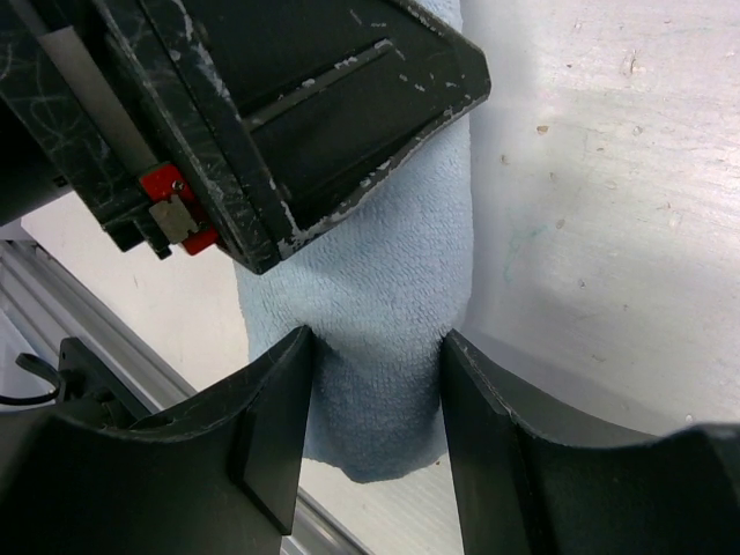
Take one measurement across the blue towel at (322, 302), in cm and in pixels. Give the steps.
Physical size ≈ 7.3 cm
Opposite edges: (241, 305), (467, 298)
Apparent size = √((467 − 241)² + (305 − 298)²) = 226 px
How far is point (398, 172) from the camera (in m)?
0.128
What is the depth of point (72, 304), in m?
0.385
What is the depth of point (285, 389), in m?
0.106
